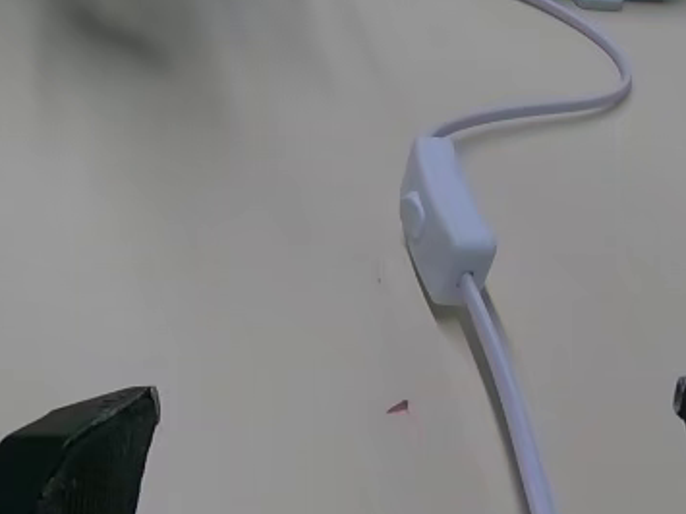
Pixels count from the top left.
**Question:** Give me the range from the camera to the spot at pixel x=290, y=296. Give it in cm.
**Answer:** Around 22.6 cm.

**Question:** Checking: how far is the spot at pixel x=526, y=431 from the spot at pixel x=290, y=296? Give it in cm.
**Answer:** About 7.8 cm, straight-line.

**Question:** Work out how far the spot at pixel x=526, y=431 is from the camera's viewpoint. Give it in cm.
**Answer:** About 19.3 cm.

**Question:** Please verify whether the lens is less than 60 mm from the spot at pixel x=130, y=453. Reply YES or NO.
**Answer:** NO.

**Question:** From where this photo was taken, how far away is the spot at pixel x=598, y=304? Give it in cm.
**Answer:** Depth: 23.7 cm.

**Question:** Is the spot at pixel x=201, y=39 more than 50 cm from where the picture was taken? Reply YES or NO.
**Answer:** NO.

